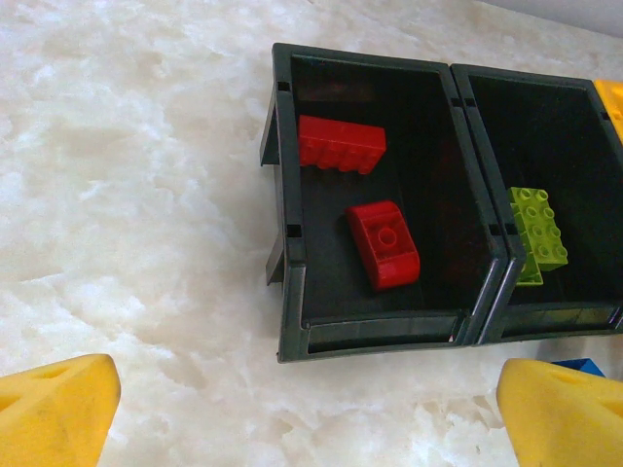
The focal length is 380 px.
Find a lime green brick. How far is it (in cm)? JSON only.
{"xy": [535, 229], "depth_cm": 28.8}
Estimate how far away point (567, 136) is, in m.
0.293
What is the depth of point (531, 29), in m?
0.434
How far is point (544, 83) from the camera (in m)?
0.272
